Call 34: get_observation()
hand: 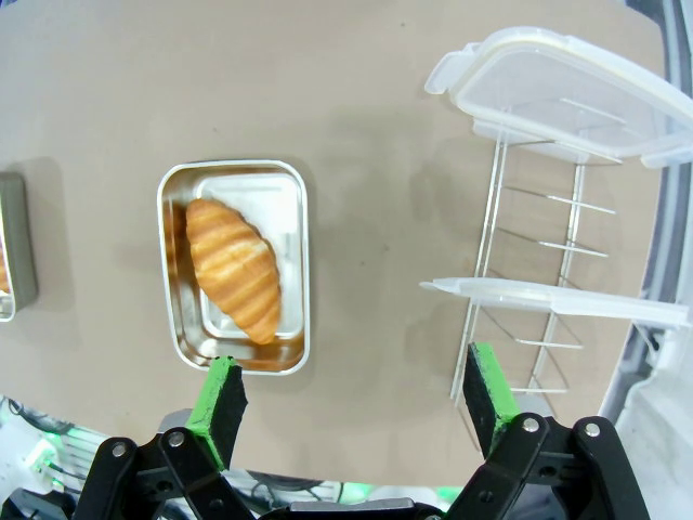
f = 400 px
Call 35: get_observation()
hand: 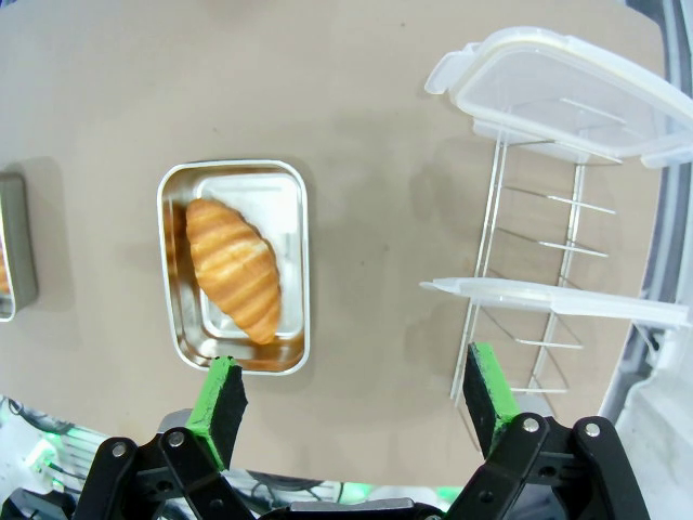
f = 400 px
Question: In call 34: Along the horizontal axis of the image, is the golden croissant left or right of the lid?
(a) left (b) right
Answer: (a) left

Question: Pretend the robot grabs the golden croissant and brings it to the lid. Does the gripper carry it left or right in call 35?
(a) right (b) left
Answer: (a) right

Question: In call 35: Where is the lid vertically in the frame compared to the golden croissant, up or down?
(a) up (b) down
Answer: (a) up

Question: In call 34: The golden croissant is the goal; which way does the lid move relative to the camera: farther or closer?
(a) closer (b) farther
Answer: (b) farther

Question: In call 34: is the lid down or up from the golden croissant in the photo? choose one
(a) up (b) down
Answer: (a) up

